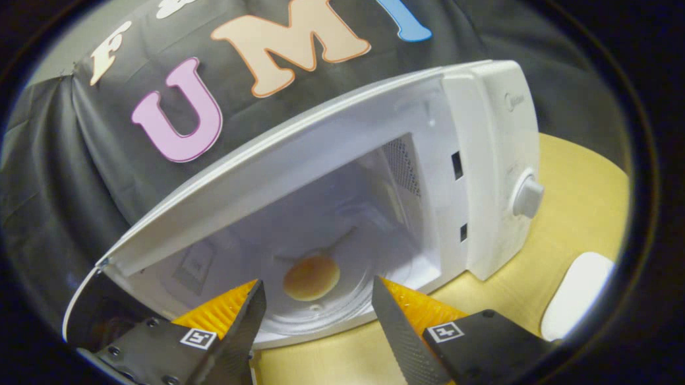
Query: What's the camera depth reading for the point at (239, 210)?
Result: 0.117 m
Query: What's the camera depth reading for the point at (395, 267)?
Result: 0.239 m
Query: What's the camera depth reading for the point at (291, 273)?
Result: 0.277 m
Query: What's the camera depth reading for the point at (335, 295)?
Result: 0.228 m
